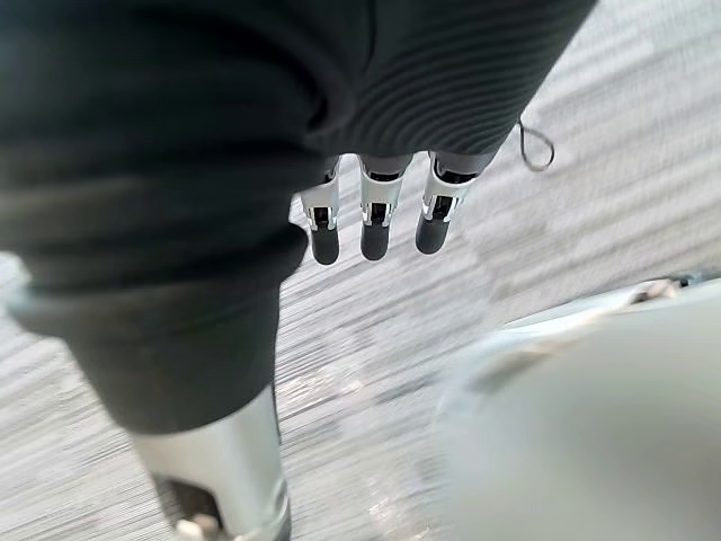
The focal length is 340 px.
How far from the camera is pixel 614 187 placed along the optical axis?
49.0 cm

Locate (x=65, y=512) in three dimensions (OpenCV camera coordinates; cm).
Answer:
(-52.3, 41.6, 61.3)

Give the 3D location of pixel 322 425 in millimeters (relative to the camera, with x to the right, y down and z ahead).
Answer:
(-44, 213, 516)

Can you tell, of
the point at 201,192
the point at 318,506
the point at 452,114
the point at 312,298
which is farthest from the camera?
the point at 312,298

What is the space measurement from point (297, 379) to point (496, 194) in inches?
17.04

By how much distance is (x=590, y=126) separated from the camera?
52.5 centimetres

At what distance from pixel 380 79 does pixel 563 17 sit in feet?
0.11

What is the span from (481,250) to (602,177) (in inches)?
7.86

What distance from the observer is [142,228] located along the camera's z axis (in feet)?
0.15

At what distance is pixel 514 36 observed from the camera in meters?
0.06

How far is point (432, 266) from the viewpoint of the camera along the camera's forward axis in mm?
539

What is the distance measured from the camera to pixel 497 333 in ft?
1.57

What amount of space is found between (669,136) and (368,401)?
581mm

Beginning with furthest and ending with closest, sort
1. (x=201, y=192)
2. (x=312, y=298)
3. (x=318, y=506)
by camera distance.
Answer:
(x=312, y=298), (x=318, y=506), (x=201, y=192)

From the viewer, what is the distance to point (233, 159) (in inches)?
1.87

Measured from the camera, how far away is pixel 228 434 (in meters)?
0.07

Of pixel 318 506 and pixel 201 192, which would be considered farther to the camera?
pixel 318 506

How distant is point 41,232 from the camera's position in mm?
45

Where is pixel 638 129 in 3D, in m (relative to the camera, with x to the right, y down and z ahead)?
(0.424, -0.231, 0.502)

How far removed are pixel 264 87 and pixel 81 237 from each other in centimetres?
3.1

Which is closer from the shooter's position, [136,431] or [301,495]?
[136,431]

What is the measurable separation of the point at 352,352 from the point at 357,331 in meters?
0.03
